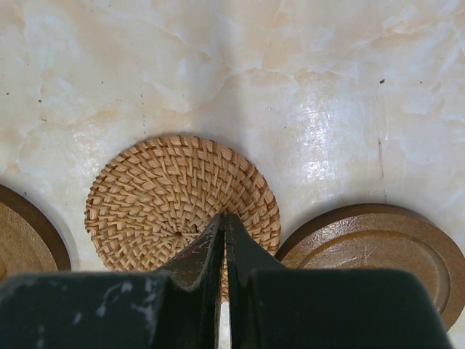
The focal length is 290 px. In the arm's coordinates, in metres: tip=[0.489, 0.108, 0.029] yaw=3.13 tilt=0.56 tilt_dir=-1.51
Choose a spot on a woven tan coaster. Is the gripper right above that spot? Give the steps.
Woven tan coaster: at (157, 194)
Going straight down, the gripper lands at: (226, 210)
Error right in the picture ~ -0.035 m
Error up in the picture ~ 0.010 m
Picture right, in the arm's axes = (cos(yaw), sin(yaw)) = (cos(3.13), sin(3.13)) = (-1.000, 0.012)
Picture up, in the arm's axes = (-sin(yaw), cos(yaw)) = (-0.012, -1.000)
Move = error right * picture right + error up * picture up = -0.035 * (-1.000, 0.012) + 0.010 * (-0.012, -1.000) = (0.035, -0.010) m
New position = tip + move = (0.489, 0.108) + (0.035, -0.010) = (0.524, 0.098) m
Length of the move = sqrt(0.035**2 + (-0.010)**2) = 0.036 m
Lined up (within 0.02 m)? 0.036 >= 0.02, so no
